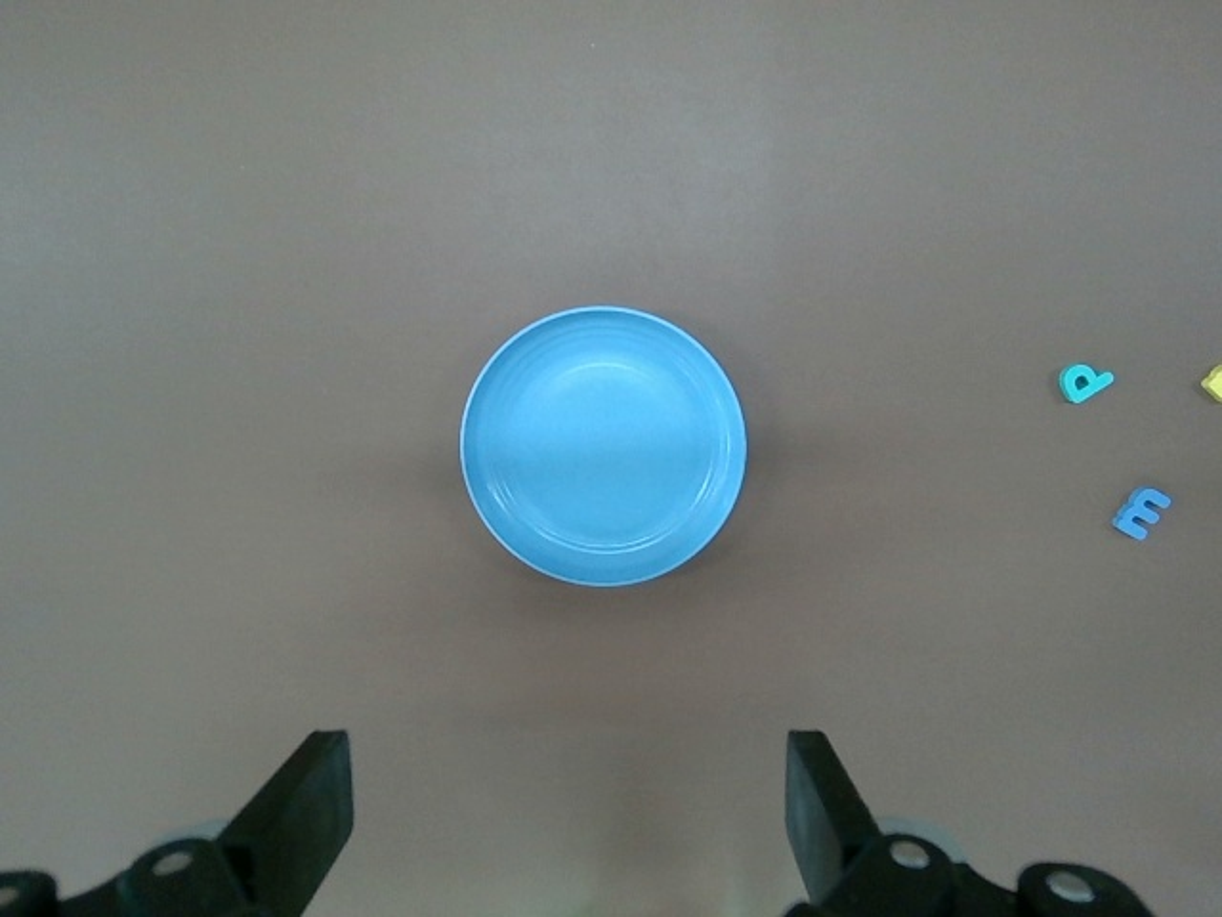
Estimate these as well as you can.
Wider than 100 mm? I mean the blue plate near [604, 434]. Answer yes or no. yes
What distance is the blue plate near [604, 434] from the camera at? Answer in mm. ~524 mm
